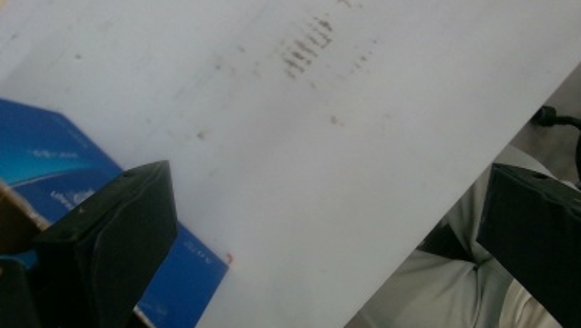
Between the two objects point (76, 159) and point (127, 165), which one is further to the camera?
point (127, 165)

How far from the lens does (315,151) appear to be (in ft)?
1.192

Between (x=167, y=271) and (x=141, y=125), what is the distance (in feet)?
0.563

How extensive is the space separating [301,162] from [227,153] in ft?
0.263

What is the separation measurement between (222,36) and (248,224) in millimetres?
204

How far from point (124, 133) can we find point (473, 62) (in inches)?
15.35

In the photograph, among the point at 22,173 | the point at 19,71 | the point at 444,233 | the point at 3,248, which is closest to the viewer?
the point at 22,173

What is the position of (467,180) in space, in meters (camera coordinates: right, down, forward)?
(0.197, 0.019, 0.368)

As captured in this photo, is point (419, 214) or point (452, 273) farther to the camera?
point (452, 273)

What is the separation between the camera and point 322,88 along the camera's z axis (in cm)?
36.3

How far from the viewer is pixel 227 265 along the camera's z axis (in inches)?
14.22

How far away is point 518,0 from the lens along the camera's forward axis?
366mm

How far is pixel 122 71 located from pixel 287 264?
0.273 meters

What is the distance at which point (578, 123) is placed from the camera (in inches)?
35.14

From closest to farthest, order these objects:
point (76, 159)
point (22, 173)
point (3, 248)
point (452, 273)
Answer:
1. point (22, 173)
2. point (3, 248)
3. point (76, 159)
4. point (452, 273)

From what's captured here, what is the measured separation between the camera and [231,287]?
0.364 metres

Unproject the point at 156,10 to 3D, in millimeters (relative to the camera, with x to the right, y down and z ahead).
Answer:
(-143, -165, 358)

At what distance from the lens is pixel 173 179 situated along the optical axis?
14.21 inches

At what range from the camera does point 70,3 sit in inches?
14.03

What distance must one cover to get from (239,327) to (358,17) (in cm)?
36.2

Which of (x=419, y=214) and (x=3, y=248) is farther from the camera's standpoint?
(x=419, y=214)

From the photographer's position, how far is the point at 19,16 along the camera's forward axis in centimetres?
35.5

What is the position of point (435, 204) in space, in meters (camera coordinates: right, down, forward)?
(0.160, 0.044, 0.367)
